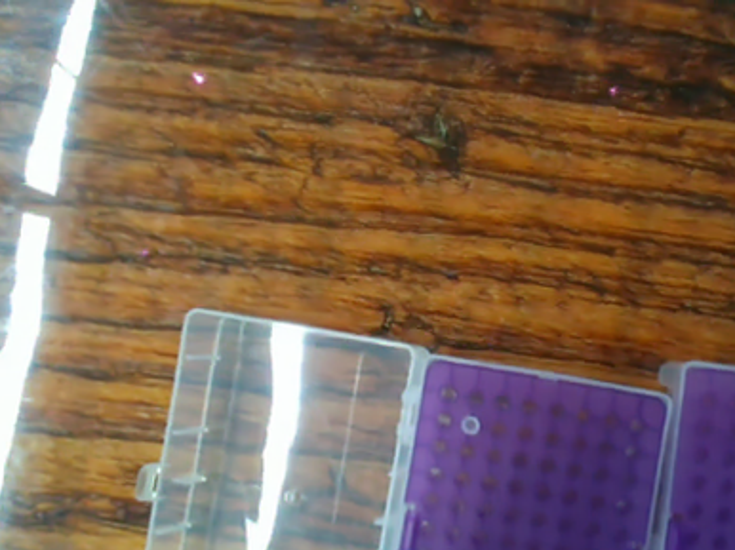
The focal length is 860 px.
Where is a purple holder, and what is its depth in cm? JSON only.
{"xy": [536, 463], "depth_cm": 27.8}
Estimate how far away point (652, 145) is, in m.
0.321
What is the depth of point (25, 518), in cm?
32.6
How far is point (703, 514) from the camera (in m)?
0.276
